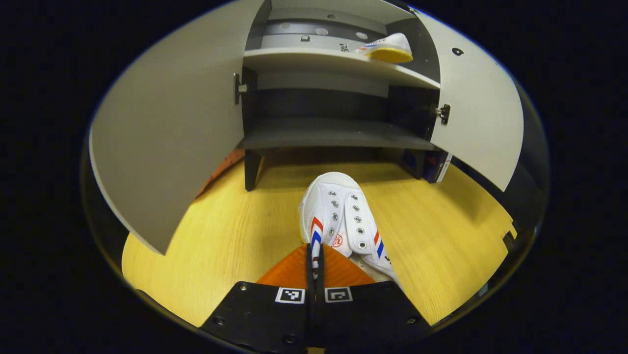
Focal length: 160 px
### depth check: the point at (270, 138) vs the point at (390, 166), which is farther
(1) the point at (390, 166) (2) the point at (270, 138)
1

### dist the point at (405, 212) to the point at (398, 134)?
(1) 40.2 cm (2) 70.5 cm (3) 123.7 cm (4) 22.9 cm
4

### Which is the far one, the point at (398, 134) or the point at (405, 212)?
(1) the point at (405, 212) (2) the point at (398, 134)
2

